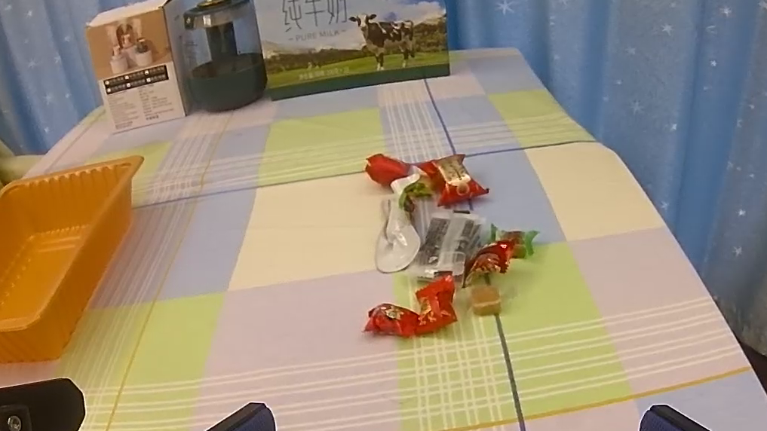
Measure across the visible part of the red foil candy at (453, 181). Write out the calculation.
Actual size ≈ 4.9 cm
Endpoints: (441, 158), (465, 201)
Apparent size = √((465 - 441)² + (201 - 158)²) = 49 px
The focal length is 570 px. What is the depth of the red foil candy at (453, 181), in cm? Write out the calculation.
Distance = focal length · actual size / apparent size = 570 · 4.9 / 49 = 57.0 cm
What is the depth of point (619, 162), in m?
0.589
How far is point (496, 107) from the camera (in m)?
0.709
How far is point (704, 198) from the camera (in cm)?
115.0
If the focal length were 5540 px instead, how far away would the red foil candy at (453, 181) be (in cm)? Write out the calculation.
Distance = focal length · actual size / apparent size = 5540 · 4.9 / 49 = 554.0 cm
